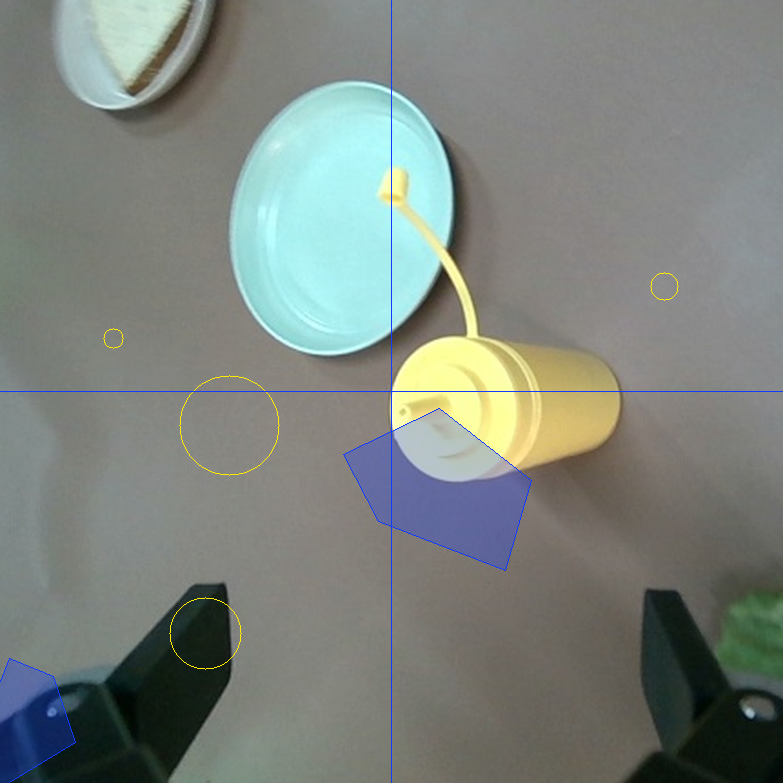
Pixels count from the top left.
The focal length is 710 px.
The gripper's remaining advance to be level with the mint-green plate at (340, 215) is 37.9 centimetres.
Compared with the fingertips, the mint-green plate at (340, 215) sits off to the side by 9.7 centimetres left.
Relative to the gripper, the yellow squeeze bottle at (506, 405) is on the right.
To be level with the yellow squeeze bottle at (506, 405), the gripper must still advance 12.6 centimetres.
